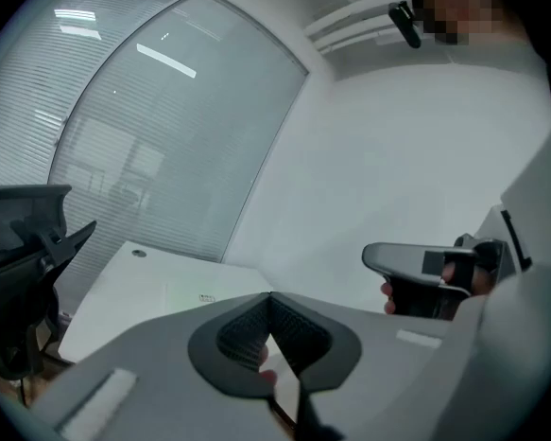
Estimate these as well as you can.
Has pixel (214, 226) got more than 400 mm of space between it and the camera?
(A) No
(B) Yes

B

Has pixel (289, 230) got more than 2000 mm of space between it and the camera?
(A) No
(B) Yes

A

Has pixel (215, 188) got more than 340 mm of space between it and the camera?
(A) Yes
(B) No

A

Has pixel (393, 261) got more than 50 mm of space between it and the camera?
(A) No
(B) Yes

B

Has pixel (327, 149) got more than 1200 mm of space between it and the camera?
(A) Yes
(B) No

B

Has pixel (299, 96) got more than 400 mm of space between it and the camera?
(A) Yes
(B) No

A

